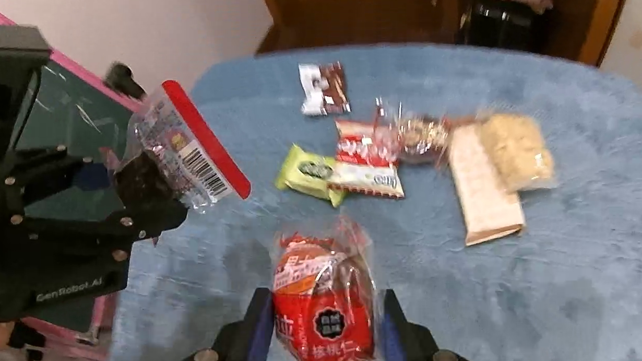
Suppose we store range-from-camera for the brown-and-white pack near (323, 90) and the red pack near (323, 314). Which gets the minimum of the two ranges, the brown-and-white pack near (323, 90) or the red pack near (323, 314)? the red pack
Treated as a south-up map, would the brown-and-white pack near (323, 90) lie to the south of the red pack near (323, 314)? yes
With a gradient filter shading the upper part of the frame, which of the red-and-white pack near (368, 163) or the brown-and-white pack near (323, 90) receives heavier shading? the brown-and-white pack
